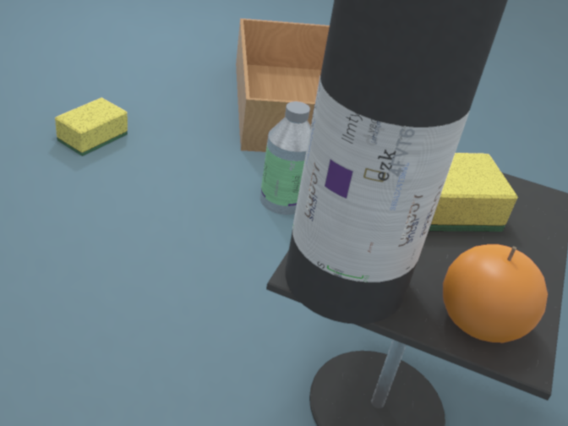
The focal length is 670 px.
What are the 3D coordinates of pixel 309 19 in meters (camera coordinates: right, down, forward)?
(0.055, -0.420, 1.461)

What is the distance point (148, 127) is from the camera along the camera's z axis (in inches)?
41.13

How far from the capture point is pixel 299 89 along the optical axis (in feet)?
3.932

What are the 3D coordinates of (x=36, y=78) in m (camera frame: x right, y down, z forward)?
(-0.417, -0.228, 1.119)

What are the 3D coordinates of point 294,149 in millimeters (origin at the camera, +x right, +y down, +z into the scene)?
(13, -81, 854)

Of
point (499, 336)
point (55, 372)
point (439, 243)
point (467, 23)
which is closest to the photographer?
point (467, 23)

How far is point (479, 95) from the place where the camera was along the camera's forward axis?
127.5 centimetres

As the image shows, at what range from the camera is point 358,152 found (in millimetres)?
377

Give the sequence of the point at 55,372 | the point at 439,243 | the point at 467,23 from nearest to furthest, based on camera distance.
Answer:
the point at 467,23, the point at 439,243, the point at 55,372

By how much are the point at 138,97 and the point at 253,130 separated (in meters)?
0.234

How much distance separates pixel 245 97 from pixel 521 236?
530 millimetres

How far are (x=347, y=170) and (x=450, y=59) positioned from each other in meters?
0.084

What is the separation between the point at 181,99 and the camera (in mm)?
1125

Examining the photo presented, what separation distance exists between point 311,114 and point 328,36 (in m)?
0.624

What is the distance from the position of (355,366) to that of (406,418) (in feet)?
0.247

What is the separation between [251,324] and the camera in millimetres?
755

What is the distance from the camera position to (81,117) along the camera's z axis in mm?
968

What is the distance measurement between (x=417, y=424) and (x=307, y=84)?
2.309 ft

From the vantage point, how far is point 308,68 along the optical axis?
1263mm

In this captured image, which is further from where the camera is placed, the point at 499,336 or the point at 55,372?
the point at 55,372

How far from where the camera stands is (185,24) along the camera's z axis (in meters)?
1.362
